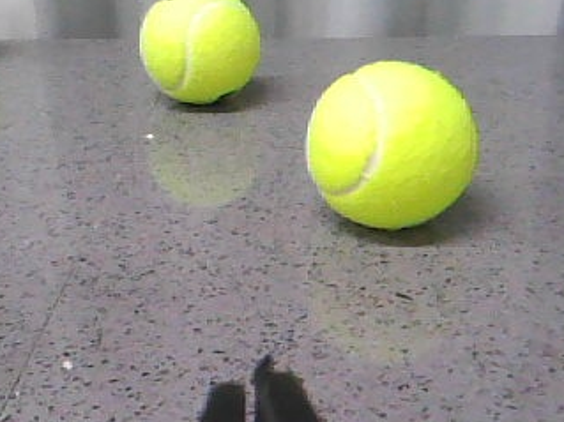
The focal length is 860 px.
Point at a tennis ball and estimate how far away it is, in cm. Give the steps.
Location: (393, 129)
Opposite edges: (314, 183), (468, 106)
Size in the image = √((468 - 314)² + (183 - 106)²) = 172 px
True size ≈ 6.4 cm
Depth = focal length × true size / size in the image = 860 × 6.4 / 172 = 32.0 cm
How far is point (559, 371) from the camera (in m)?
0.255
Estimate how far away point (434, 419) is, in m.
0.236
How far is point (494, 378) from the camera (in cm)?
25.2
